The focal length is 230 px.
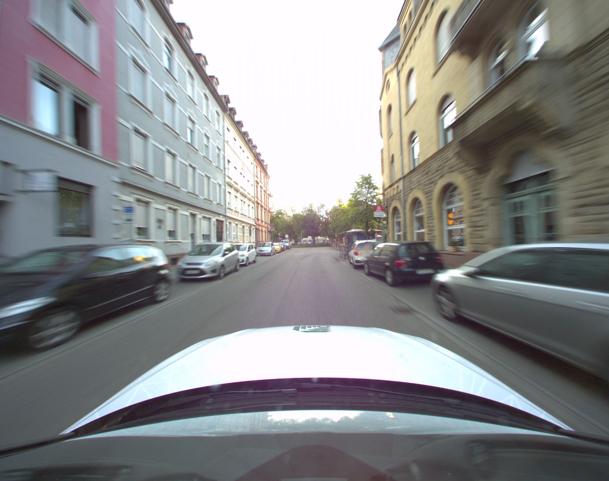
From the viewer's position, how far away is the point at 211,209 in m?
20.5

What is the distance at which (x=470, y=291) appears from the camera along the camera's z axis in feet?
11.6

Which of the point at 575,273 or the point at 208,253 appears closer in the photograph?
the point at 575,273

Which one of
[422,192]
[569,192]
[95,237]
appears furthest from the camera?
[422,192]

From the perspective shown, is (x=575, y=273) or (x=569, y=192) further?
(x=569, y=192)

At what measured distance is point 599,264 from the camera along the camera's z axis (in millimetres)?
2154

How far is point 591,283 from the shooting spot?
86.3 inches

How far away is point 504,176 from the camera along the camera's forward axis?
7401 millimetres

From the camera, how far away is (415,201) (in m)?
13.7

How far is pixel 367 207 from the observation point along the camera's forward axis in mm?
33020

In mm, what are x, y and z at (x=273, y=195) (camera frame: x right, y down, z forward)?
(-8074, -9793, 51552)

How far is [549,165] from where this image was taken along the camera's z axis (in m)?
5.87

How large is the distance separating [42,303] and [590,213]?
10.5 m

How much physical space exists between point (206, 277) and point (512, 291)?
9.12 m

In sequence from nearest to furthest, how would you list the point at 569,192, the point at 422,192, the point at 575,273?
the point at 575,273 → the point at 569,192 → the point at 422,192

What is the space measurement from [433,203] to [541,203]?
15.7 feet

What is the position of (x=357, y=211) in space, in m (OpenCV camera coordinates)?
(7.00, -3.83, 32.61)

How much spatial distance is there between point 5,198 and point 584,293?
12176 mm

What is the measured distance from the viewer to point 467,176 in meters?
8.79

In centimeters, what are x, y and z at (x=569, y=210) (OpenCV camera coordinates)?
(622, -68, 544)

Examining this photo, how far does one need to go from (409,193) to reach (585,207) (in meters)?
9.08

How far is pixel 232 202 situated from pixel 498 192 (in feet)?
79.0

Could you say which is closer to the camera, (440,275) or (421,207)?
(440,275)
